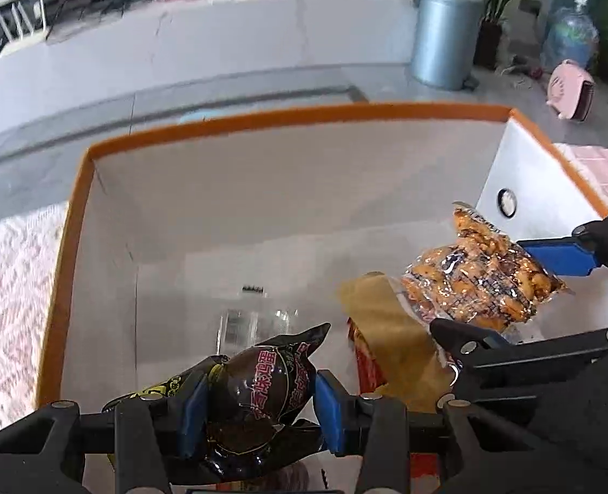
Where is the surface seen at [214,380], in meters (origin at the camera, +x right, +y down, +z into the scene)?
(-0.031, 0.046, 0.132)

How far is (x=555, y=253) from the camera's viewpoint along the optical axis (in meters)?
0.181

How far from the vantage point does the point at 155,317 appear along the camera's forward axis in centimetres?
25.9

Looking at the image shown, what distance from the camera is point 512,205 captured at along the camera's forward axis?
0.948 feet

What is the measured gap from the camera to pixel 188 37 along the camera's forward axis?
49.22 inches

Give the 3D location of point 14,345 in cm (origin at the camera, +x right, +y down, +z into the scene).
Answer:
(-21.2, 6.9, 23.6)

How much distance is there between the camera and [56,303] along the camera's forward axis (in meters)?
0.136

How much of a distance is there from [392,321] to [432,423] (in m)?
0.117

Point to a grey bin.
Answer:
[444, 37]

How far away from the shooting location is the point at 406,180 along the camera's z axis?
29.4 centimetres

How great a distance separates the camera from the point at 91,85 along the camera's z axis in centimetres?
124.9

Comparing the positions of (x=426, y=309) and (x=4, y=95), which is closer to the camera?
(x=426, y=309)

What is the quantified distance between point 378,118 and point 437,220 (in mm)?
123

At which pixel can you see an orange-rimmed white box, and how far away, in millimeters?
(294, 114), 234 millimeters

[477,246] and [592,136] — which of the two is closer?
[477,246]

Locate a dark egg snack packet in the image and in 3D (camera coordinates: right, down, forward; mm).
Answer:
[258,400], at (-15, 52, 129)

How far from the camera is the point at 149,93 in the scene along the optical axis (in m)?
1.334

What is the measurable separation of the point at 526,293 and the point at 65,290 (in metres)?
0.213

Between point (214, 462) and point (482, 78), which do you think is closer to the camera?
point (214, 462)

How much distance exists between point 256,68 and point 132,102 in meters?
0.473
